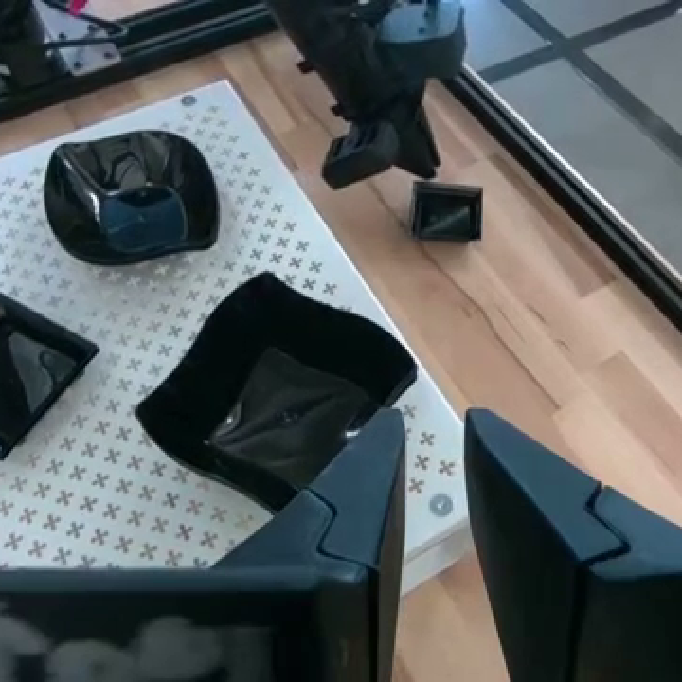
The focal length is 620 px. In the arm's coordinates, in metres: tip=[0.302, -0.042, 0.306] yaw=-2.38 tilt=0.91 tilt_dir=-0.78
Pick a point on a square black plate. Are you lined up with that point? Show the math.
Square black plate: pixel (10, 360)
Going straight down, the gripper lands at: (422, 634)
Gap right in the picture ~ -0.194 m
Gap up in the picture ~ 0.098 m
Picture right, in the arm's axes = (cos(yaw), sin(yaw)) = (cos(-2.38), sin(-2.38)) = (-0.724, -0.690)
Picture up, in the arm's axes = (-sin(yaw), cos(yaw)) = (0.690, -0.724)
Move = gap right * picture right + gap up * picture up = -0.194 * (-0.724, -0.690) + 0.098 * (0.690, -0.724) = (0.208, 0.063) m
Target = tip + move = (0.302, -0.042) + (0.208, 0.063) = (0.510, 0.021) m
Distance to move = sqrt(0.208**2 + 0.063**2) = 0.217 m
Lined up (within 0.02 m)? 0.217 >= 0.02, so no
